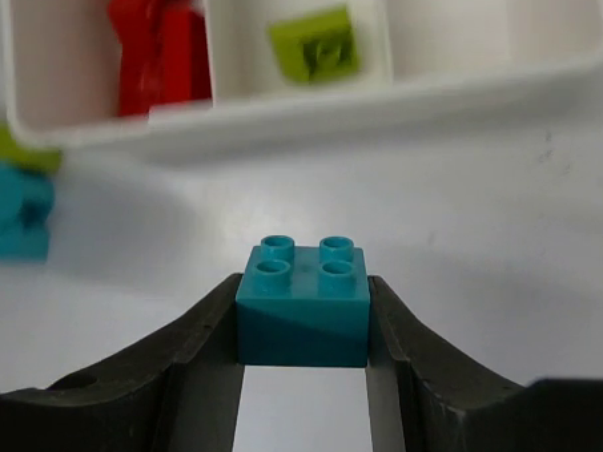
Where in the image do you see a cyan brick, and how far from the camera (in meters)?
[302,291], 0.124 meters

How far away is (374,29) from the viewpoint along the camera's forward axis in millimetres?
312

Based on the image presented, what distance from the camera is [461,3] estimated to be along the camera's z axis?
0.999 feet

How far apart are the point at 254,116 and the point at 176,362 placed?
162 millimetres

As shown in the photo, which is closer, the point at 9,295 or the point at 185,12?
the point at 185,12

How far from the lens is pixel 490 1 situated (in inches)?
11.90

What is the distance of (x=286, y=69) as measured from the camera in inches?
11.63

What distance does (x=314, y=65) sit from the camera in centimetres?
29.8

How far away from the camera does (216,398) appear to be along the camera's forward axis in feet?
0.34

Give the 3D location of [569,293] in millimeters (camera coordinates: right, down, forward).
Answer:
(154, 39, 292)

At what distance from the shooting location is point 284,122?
26.8 centimetres

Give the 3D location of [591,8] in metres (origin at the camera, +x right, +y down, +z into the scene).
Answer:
(0.123, -0.092, 0.213)

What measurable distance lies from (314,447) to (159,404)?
26.3 cm

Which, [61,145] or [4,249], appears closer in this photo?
[61,145]

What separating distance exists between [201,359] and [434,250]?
0.23 metres

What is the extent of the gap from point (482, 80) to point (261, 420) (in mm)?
227

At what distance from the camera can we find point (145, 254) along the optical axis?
32.8 cm

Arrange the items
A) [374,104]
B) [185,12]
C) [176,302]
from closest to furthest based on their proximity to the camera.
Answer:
[374,104] < [185,12] < [176,302]
